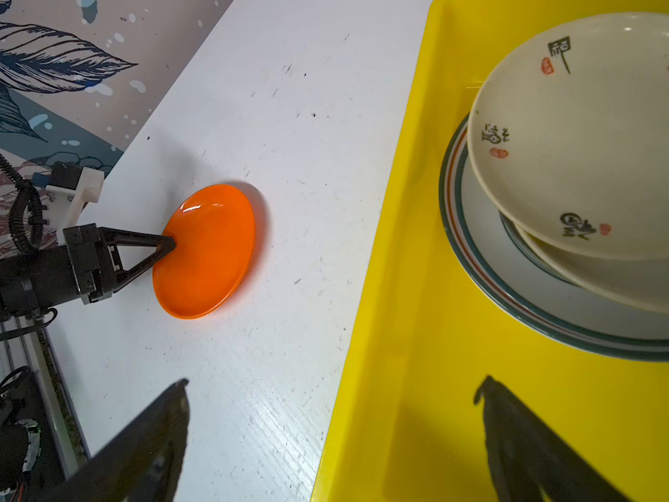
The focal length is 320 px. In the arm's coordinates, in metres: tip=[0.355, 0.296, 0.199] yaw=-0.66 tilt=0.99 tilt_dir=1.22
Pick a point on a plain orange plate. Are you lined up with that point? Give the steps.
Plain orange plate: pixel (199, 273)
Where the gripper would land if lowered straight down: (434, 388)
Gap right in the image ≈ -0.258 m
Gap up in the image ≈ 0.115 m
Image right, in the arm's axes = (cos(yaw), sin(yaw)) = (cos(-0.66), sin(-0.66)) = (0.790, -0.613)
Image up, in the arm's axes = (-sin(yaw), cos(yaw)) = (0.613, 0.790)
Move = gap right × image right + gap up × image up = -0.258 × (0.790, -0.613) + 0.115 × (0.613, 0.790) = (-0.133, 0.249) m
Goal = tip + move = (0.355, 0.296) + (-0.133, 0.249) = (0.222, 0.545) m
Length of the move = √((-0.133)² + 0.249²) = 0.282 m
Lined up (within 0.02 m)? 0.282 ≥ 0.02, so no
